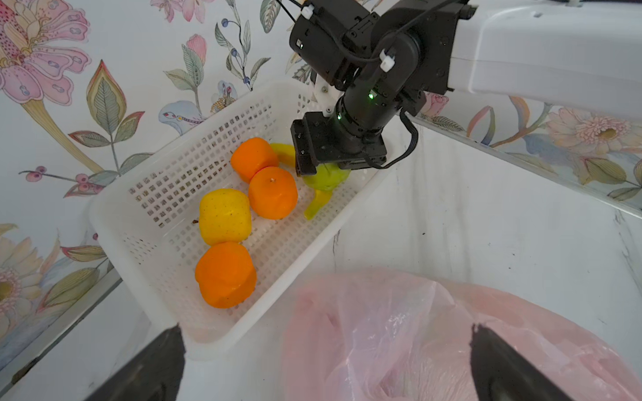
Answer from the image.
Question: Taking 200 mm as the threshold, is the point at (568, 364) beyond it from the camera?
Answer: Yes.

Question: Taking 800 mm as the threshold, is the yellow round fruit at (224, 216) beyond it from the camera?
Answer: No.

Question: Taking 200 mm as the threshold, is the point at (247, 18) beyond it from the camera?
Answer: Yes.

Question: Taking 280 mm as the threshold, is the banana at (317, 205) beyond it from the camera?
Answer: Yes.

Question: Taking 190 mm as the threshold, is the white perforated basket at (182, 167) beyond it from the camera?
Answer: Yes.

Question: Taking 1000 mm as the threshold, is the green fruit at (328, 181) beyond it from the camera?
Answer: No.

